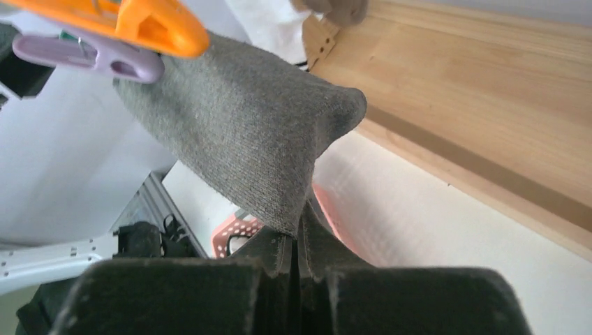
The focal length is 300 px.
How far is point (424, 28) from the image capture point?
536 mm

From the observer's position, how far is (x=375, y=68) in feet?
1.843

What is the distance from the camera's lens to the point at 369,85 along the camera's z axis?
0.556 m

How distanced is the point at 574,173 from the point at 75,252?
73.8cm

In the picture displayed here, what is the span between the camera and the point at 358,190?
0.500 metres

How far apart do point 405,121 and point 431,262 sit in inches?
8.80

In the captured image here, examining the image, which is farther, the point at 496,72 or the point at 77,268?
the point at 77,268

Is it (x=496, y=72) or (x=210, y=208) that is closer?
(x=496, y=72)

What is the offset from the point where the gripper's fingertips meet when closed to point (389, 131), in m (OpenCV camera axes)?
(0.137, -0.071, 0.299)

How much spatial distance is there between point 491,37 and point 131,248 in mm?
688

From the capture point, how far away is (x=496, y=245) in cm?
37.3

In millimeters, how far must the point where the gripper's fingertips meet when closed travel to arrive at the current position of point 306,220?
42

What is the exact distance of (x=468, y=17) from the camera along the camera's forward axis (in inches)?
17.89

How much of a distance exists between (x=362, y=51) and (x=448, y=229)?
1.226 ft

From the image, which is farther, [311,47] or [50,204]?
[50,204]

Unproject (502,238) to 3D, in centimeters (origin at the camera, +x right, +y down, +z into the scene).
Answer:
(25.5, 8.8, 37.2)

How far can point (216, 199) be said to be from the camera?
26.58 inches

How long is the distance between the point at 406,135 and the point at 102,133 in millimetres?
695

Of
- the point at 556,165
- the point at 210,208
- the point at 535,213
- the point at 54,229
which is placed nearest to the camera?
the point at 535,213

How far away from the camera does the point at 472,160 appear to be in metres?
0.418

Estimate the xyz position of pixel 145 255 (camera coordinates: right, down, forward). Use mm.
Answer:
(-275, 157, 537)

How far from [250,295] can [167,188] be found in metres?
0.831

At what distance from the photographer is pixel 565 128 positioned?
373 millimetres

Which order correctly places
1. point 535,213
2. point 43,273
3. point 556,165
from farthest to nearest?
point 43,273 > point 556,165 > point 535,213

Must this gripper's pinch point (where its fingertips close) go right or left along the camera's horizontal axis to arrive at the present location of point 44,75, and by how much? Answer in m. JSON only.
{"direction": "left", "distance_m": 0.268}

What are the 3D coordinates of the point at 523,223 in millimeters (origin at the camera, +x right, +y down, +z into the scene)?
(270, 67, 357)

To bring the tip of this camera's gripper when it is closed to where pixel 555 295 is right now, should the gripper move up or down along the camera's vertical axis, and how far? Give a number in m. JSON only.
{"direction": "down", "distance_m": 0.124}
